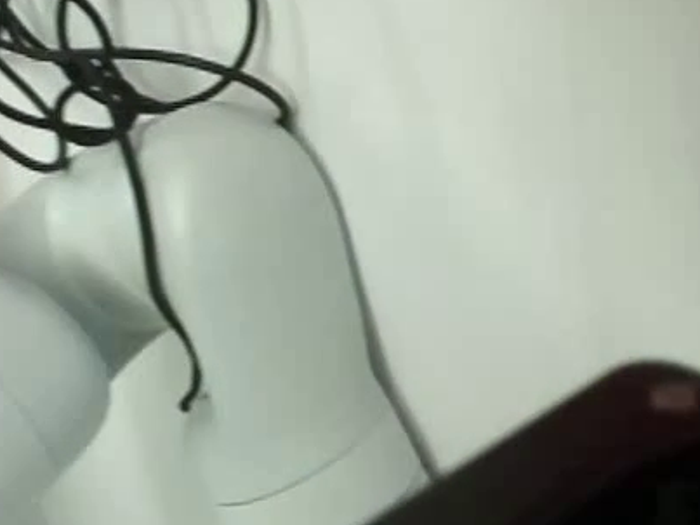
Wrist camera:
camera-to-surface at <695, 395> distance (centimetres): 11.8
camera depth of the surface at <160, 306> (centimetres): 46.4
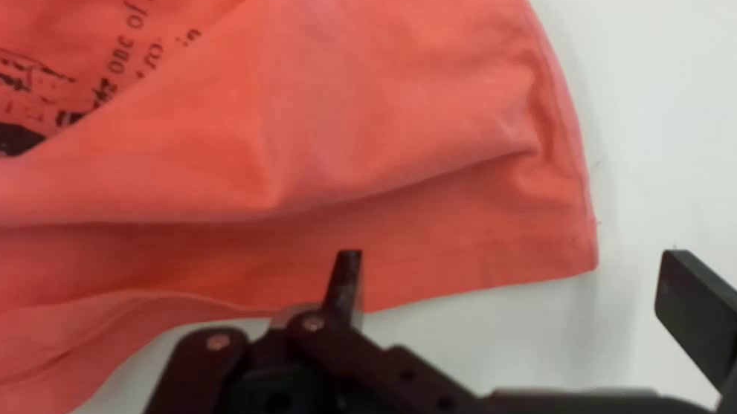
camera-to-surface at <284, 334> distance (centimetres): 11.6
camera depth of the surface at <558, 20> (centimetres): 16.6
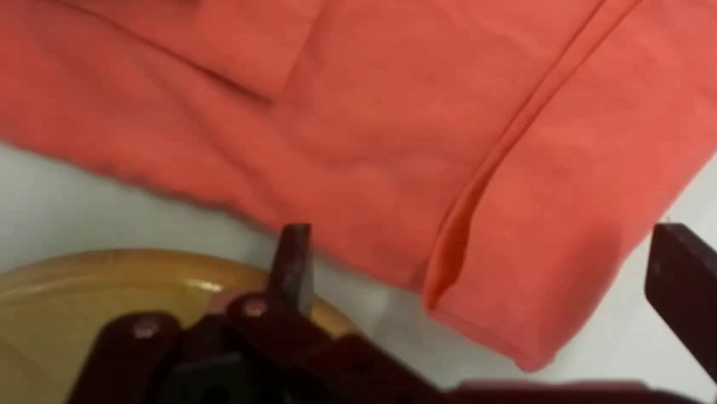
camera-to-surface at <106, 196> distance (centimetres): 17.9
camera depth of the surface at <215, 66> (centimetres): 15.9
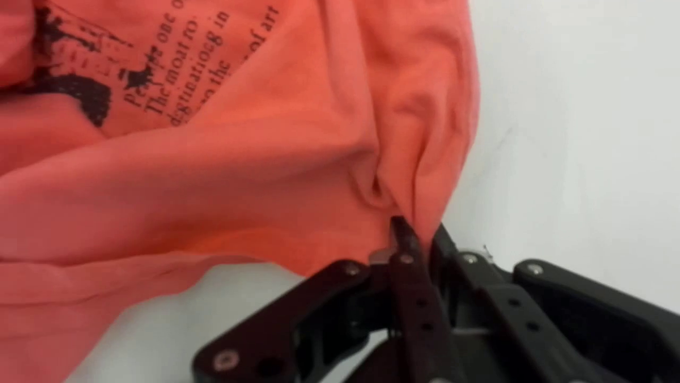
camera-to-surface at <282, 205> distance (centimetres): 17.9
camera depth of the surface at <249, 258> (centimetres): 18.7
